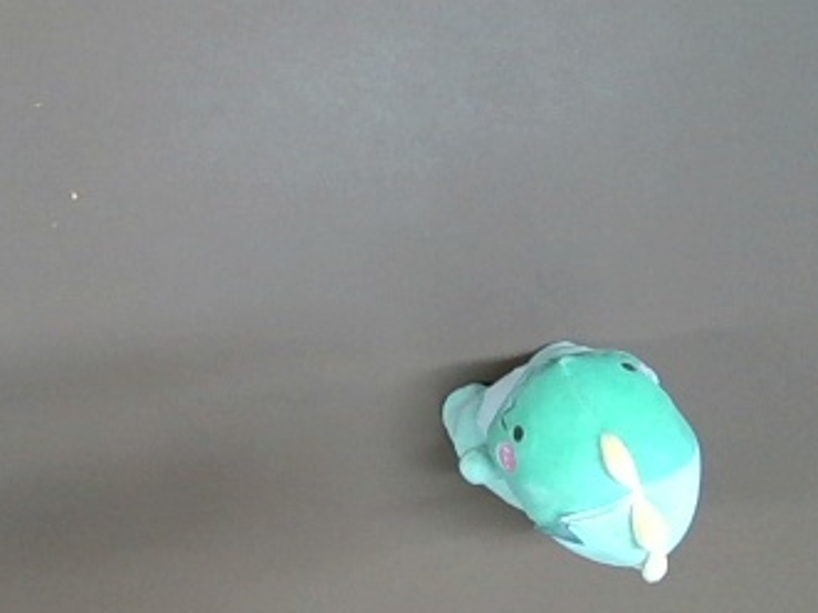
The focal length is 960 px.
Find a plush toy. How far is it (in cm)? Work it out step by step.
Location: (579, 441)
Opposite edges: (533, 519), (639, 361)
Size in pixels = sqrt((639 - 533)^2 + (519 - 361)^2) = 190 px
Physical size: about 9.8 cm
Distance from the camera = focal length * physical size / size in pixels = 960 * 9.8 / 190 = 49.5 cm
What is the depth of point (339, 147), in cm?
62.2
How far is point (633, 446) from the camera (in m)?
0.46
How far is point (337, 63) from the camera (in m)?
0.61
